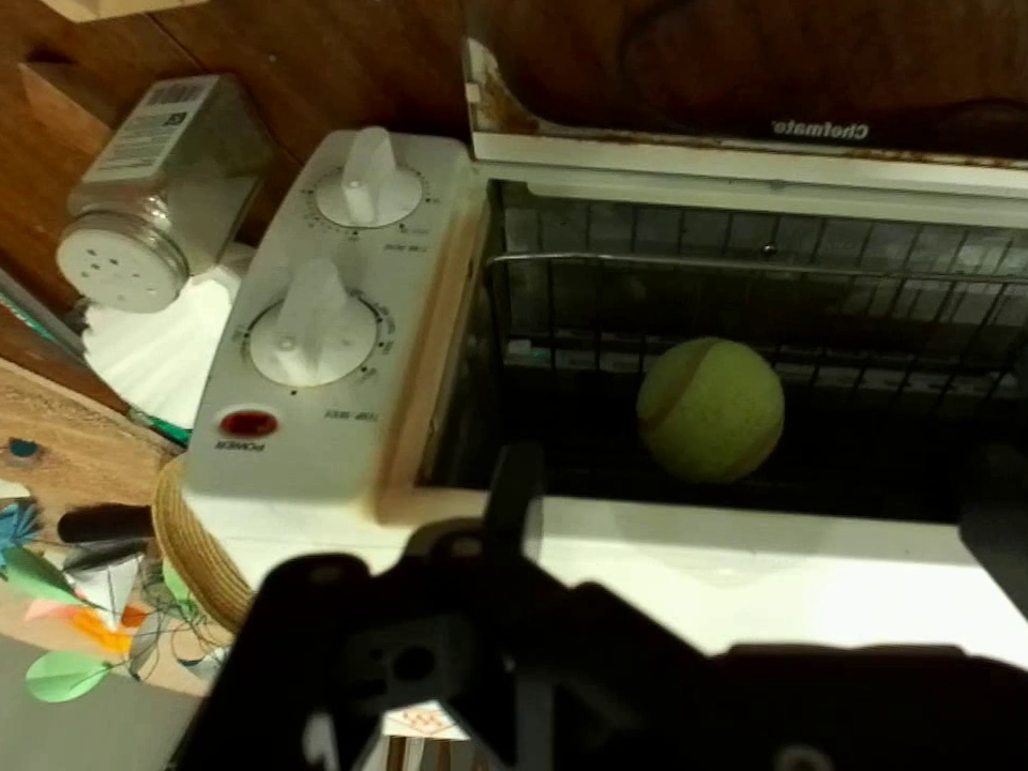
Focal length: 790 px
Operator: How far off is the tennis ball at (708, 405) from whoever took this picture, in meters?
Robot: Its depth is about 0.321 m.
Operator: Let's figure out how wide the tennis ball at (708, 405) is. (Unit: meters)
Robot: Something like 0.062 m.
